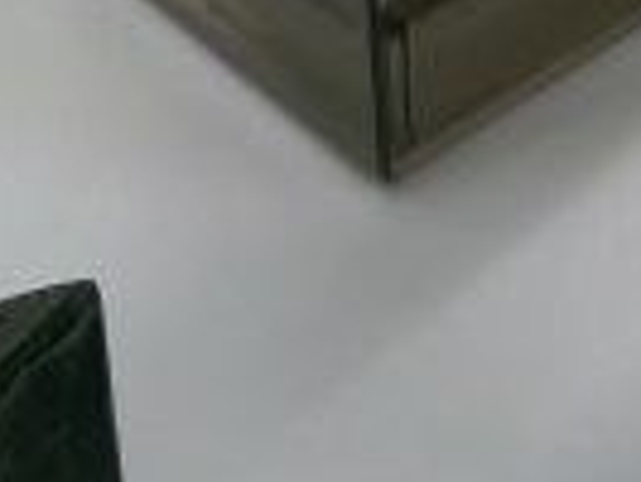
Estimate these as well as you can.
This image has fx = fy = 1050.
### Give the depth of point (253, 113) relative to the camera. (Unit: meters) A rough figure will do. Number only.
0.21

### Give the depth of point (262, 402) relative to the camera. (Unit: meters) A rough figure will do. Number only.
0.17

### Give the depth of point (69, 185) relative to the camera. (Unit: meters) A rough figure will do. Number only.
0.21

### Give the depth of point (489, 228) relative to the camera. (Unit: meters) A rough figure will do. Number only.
0.19

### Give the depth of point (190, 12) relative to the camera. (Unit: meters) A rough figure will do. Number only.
0.23

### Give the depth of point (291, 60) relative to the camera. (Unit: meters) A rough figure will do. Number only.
0.20

